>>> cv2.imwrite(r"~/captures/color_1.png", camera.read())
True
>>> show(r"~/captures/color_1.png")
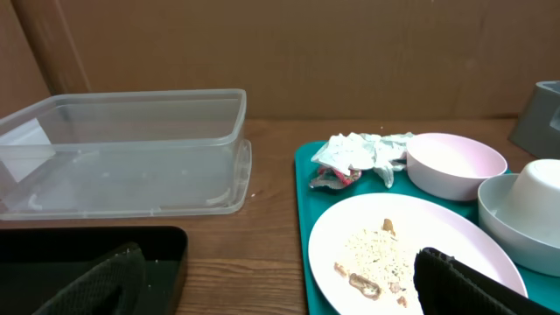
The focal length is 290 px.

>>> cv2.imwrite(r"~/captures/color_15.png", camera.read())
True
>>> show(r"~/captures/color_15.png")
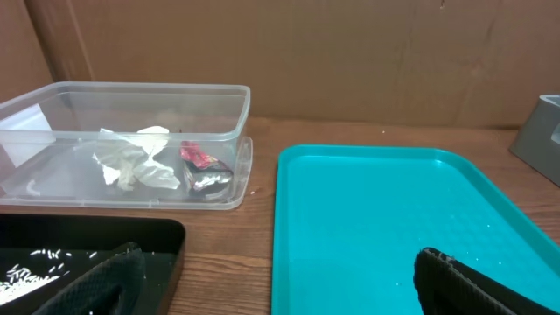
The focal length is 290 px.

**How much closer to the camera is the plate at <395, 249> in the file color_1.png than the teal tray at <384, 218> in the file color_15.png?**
62 millimeters

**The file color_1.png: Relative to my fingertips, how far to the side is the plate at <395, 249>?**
118 millimeters right

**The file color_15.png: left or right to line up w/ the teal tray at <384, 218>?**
right

